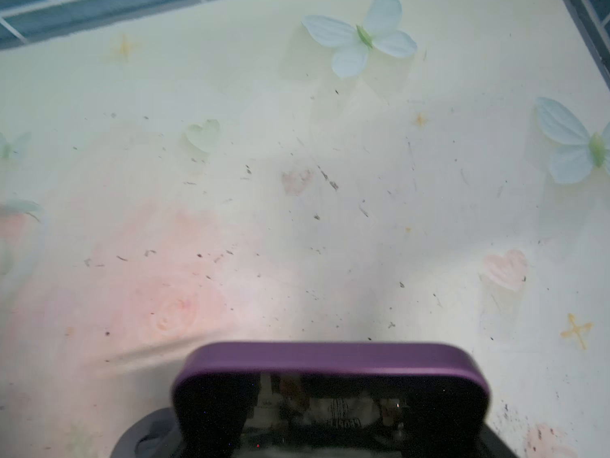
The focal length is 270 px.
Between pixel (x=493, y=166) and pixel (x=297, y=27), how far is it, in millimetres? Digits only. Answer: 239
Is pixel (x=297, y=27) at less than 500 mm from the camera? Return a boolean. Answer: true
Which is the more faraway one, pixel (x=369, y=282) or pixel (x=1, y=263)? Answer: pixel (x=1, y=263)
